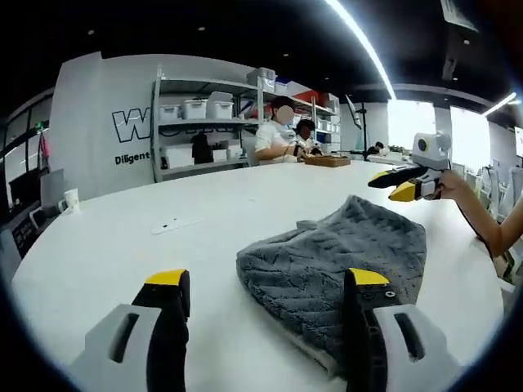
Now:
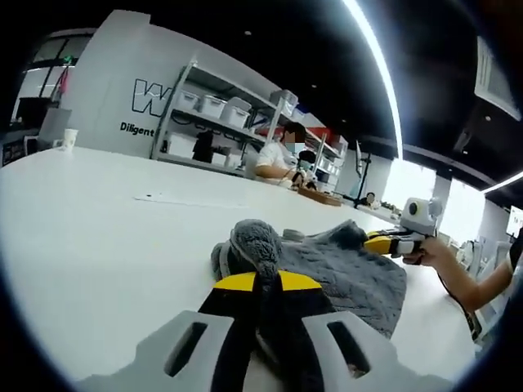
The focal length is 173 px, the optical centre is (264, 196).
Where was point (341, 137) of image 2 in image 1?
[330, 95]
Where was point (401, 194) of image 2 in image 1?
[406, 135]
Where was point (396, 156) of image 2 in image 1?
[389, 97]
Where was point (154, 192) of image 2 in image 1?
[169, 219]
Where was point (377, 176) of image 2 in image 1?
[377, 122]
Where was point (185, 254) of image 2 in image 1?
[212, 273]
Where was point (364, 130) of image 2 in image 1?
[349, 81]
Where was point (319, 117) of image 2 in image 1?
[301, 82]
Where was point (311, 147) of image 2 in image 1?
[304, 113]
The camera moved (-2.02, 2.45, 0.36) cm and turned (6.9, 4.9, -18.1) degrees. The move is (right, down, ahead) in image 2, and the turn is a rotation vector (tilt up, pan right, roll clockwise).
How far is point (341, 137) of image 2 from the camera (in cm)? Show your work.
In image 1: (330, 95)
Lens distortion: too large to triangulate
Depth by eye ≈ 465.7 cm
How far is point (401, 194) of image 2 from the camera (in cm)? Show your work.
In image 1: (406, 135)
Lens distortion: too large to triangulate
Depth by eye ≈ 413.8 cm
